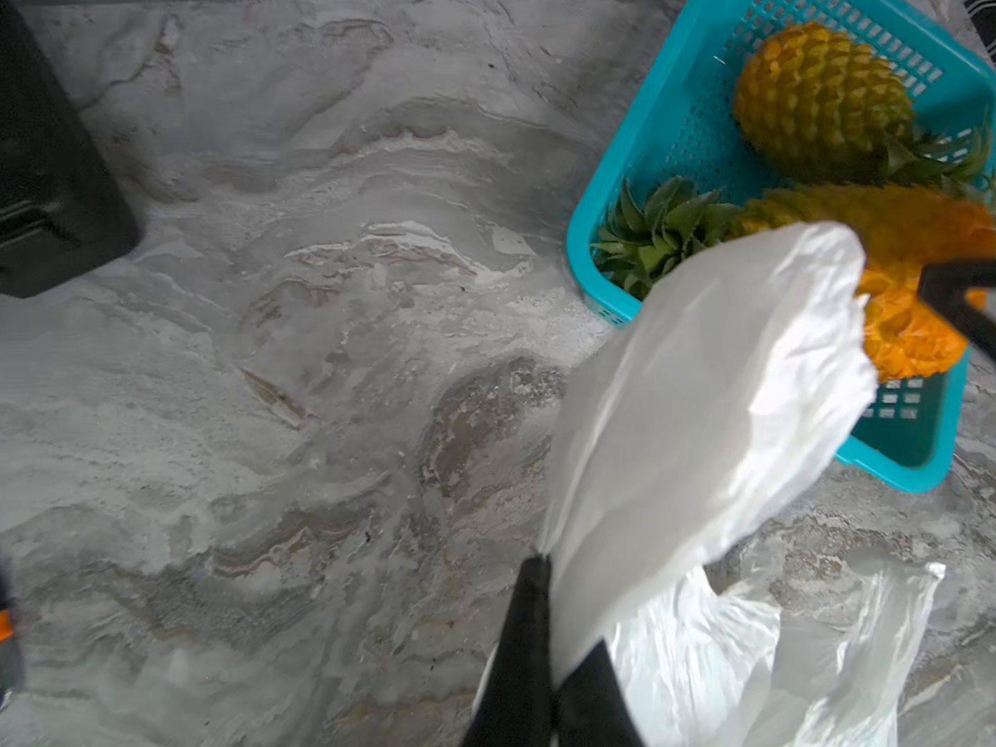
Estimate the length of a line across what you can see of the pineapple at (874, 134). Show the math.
Real size ~ 17.4 cm
Endpoints: (742, 69), (971, 181)
Size in the image = sqrt((971 - 742)**2 + (181 - 69)**2) = 255 px
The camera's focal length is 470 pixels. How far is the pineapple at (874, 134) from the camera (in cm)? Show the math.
Distance from the camera = focal length * real size / size in the image = 470 * 17.4 / 255 = 32.1 cm
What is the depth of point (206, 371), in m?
0.288
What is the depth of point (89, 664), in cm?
24.3
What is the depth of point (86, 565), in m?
0.252
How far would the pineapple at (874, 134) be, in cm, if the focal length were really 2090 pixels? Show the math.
Distance from the camera = focal length * real size / size in the image = 2090 * 17.4 / 255 = 142.6 cm
